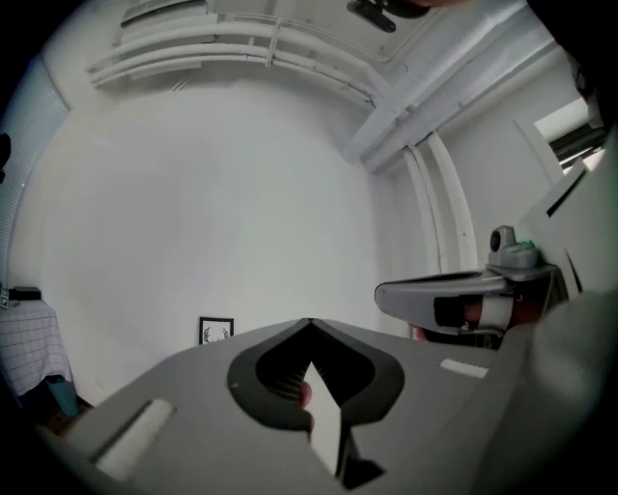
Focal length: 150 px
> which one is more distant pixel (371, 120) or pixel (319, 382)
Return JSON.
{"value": "pixel (371, 120)"}
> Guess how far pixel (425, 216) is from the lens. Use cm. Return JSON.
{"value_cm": 71.7}
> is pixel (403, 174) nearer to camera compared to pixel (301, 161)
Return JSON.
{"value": false}
